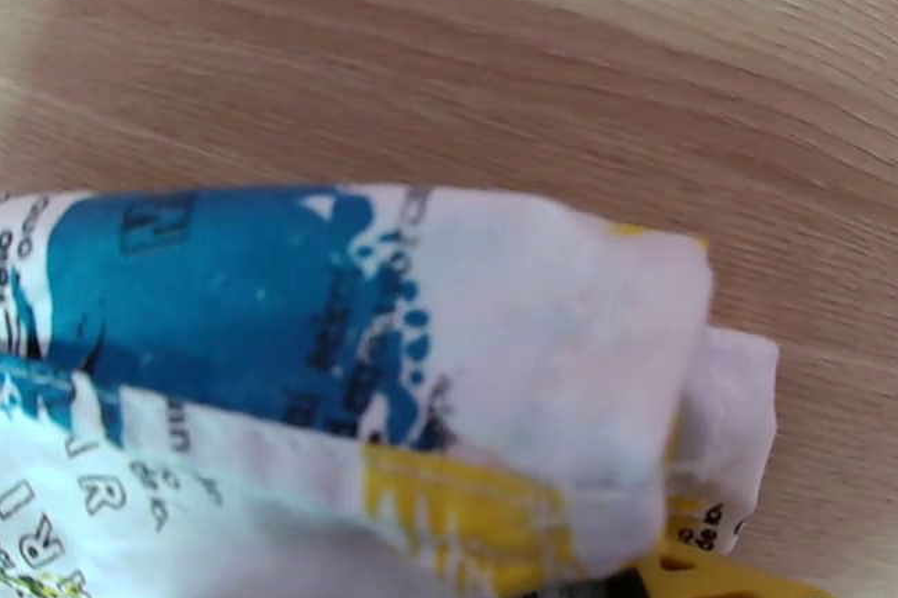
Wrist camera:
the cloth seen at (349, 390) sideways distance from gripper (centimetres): left: 1.8
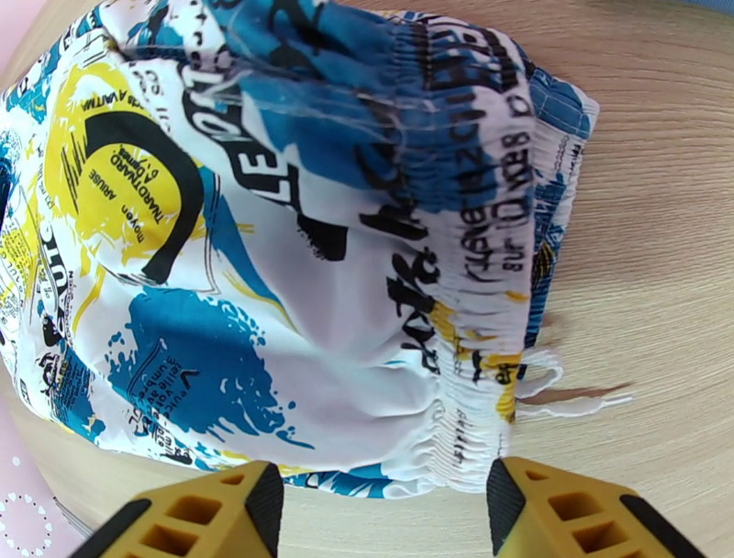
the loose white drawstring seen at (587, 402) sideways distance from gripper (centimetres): right: 8.2
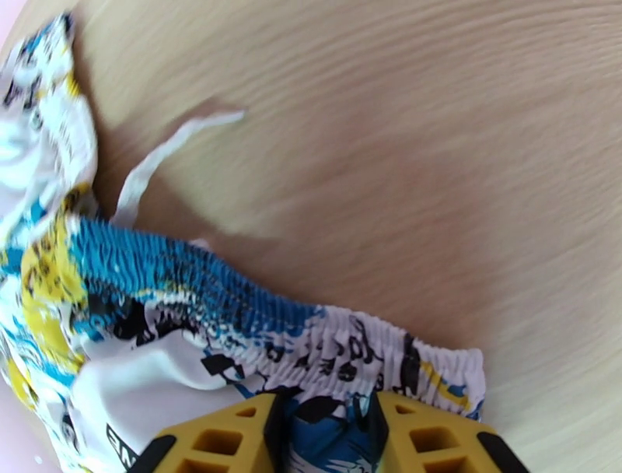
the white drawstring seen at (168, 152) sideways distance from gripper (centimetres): left: 5.2
